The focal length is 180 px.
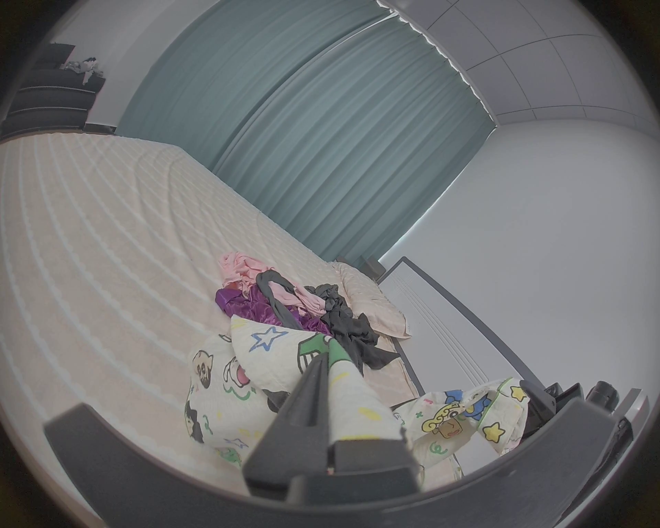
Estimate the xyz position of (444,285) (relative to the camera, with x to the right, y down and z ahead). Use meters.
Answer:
(0.730, 0.135, 1.007)

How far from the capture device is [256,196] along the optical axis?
145.1cm

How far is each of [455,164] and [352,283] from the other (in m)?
1.673

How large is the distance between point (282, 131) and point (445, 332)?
6.032ft

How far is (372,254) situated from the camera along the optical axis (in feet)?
5.987

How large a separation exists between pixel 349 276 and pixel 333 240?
581 mm

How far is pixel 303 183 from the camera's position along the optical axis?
145.5cm

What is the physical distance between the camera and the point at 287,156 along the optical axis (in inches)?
53.05

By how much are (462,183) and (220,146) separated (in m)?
2.262

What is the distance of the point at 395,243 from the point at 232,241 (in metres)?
1.546

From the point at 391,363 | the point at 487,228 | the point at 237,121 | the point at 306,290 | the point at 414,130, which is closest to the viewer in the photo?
the point at 306,290

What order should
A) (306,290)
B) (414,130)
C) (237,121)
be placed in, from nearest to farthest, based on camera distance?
(306,290)
(237,121)
(414,130)

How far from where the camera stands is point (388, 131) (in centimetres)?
131.8

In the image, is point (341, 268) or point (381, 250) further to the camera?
point (381, 250)

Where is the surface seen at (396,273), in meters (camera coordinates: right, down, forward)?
(0.556, 0.077, 1.420)

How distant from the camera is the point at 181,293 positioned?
12.58 inches

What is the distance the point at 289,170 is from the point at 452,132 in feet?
5.504

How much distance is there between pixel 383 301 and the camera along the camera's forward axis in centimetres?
117.1

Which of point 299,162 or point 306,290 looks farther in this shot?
point 299,162

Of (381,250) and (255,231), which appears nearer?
(255,231)

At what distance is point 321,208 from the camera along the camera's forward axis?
1.557 m

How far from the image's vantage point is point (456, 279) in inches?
37.73

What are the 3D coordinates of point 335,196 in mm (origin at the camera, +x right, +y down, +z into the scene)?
(57, -597, 1529)
